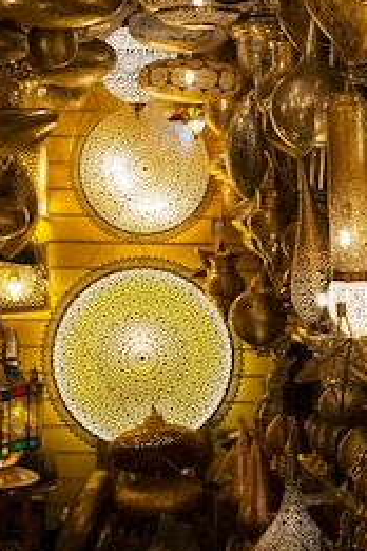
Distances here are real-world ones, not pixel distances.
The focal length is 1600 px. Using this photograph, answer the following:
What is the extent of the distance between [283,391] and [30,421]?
1.22 meters

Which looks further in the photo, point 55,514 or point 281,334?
point 55,514

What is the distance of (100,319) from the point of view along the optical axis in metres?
8.50

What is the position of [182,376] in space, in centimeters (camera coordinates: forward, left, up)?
(853, 1, -53)

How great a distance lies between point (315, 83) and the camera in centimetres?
364

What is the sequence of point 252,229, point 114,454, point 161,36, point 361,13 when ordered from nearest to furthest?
point 361,13 → point 161,36 → point 252,229 → point 114,454

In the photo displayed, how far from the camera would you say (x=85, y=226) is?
28.3 feet

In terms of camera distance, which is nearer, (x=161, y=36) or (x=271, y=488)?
(x=161, y=36)

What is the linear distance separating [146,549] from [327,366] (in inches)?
135

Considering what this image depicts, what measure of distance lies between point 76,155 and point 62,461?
5.36 ft

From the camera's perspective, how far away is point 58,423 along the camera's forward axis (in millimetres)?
8609

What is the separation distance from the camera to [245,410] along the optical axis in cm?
870

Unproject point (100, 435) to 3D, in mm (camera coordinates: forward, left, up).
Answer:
(8447, 436, -835)

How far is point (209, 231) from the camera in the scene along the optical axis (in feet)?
28.6

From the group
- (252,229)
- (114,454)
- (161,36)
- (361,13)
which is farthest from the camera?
(114,454)

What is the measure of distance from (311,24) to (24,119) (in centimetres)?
155

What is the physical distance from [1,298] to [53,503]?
1.41 metres

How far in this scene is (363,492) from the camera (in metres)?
4.35

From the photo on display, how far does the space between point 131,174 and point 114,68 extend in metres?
2.77

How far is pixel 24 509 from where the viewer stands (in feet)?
26.1

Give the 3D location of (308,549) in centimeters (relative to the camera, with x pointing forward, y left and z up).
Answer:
(514, -39, -86)

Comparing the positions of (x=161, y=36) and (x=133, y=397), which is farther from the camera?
(x=133, y=397)

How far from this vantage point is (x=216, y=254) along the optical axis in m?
8.26
